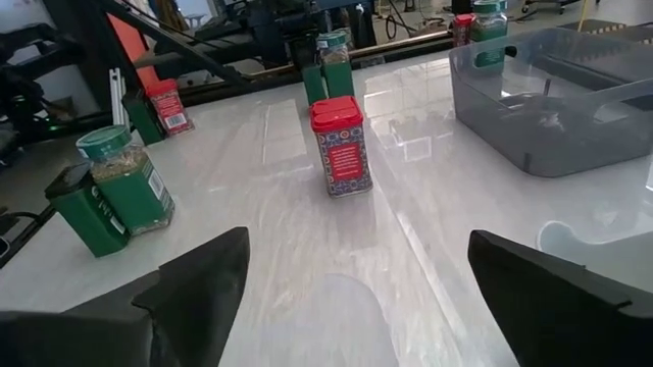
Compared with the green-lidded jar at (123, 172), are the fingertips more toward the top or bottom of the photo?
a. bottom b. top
a
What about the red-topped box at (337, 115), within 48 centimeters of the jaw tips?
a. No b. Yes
b
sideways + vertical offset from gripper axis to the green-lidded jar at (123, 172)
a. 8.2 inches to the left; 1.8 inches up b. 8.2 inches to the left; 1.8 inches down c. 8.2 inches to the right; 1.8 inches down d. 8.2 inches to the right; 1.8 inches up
b
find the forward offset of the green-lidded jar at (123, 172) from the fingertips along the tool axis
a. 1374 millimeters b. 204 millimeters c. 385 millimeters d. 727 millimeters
b
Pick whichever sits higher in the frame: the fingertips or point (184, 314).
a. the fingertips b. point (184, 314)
a
